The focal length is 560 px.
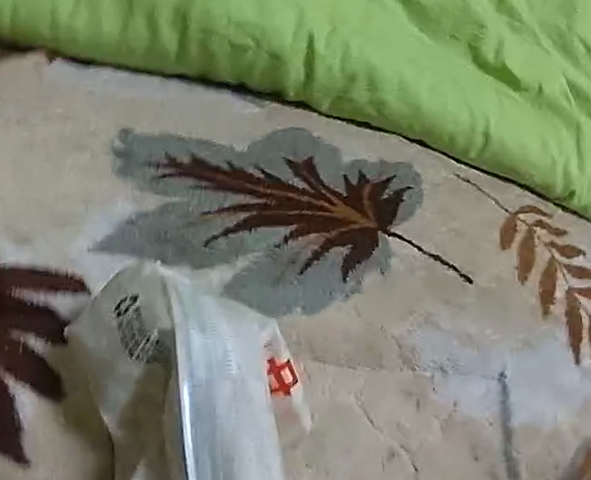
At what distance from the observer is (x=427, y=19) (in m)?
0.367

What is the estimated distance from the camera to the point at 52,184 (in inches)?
7.57

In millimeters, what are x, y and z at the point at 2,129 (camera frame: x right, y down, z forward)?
(-118, -53, 210)

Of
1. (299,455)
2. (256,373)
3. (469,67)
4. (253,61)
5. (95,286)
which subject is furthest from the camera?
(469,67)

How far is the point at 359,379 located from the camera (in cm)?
16.9

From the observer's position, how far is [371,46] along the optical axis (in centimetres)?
32.2

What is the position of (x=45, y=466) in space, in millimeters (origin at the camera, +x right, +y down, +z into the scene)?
(-58, 51, 112)

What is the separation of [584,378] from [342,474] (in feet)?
0.462

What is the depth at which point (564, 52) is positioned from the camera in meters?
0.436

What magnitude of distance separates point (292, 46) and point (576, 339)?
205mm

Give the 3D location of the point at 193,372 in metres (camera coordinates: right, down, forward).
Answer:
(-0.019, 0.025, 0.101)

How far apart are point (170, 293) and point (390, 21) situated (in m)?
0.296

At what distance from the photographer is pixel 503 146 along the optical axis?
33.9 cm

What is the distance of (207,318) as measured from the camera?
4.34 inches

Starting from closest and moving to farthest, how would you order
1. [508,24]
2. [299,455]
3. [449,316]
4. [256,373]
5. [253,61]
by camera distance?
1. [256,373]
2. [299,455]
3. [449,316]
4. [253,61]
5. [508,24]

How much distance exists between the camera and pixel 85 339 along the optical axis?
0.121 m

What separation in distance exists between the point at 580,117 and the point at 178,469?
1.339ft

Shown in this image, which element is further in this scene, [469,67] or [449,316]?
[469,67]

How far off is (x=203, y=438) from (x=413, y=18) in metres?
0.346

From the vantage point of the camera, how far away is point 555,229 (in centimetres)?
32.4

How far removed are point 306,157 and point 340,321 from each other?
11.0cm

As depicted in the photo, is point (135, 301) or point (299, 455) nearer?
point (135, 301)

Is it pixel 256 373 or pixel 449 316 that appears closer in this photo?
pixel 256 373
